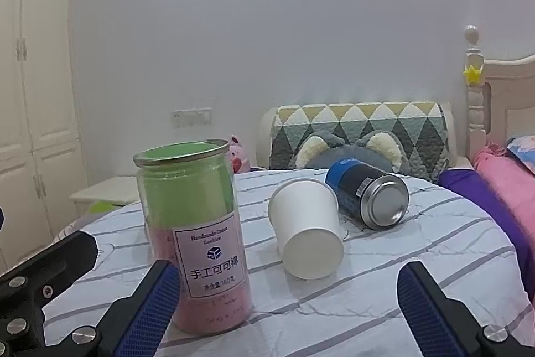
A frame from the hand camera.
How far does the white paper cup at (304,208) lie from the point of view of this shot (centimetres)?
roughly 29.7 centimetres

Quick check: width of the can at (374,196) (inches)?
roughly 2.4 inches

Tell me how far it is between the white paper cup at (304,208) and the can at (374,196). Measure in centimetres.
roughly 9.8 centimetres

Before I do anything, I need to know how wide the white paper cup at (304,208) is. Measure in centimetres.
roughly 5.5 centimetres

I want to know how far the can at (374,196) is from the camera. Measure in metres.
roughly 0.356 metres

